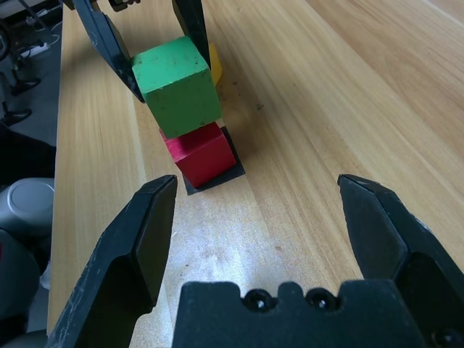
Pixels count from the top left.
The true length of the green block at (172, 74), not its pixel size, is 0.06 m.
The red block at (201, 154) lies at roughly 0.21 m from the camera.
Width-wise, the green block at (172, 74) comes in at 0.04 m.
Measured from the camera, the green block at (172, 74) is 0.16 m away.
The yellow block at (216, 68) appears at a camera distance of 0.28 m.
